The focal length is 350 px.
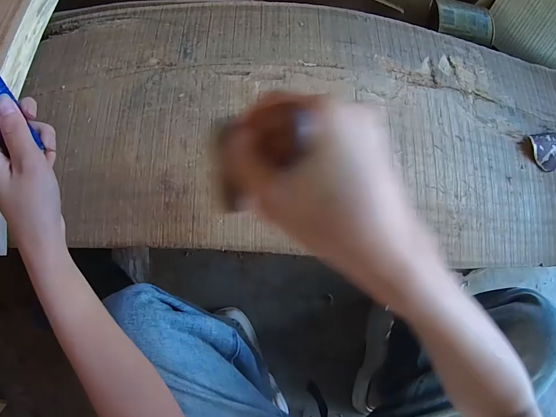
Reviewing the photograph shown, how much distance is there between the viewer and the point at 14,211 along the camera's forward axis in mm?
182

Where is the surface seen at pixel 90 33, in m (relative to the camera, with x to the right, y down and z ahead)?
(-0.230, -0.231, 0.360)

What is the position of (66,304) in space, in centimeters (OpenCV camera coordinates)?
(-14.4, 6.1, 20.1)

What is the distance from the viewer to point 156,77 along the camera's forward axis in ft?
1.172

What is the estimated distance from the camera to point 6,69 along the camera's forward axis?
0.234 m

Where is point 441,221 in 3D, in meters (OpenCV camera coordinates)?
(0.184, 0.010, 0.368)

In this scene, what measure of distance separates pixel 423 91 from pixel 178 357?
15.85 inches

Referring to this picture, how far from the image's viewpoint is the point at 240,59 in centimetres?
37.2

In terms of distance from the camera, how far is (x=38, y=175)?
0.190 m

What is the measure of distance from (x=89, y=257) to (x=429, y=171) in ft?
1.466

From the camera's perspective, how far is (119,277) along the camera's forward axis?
46.6 cm

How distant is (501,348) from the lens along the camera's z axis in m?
0.189

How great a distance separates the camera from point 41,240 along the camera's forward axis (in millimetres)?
192

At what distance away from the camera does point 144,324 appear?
0.278 meters

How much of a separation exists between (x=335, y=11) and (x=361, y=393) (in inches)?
25.35
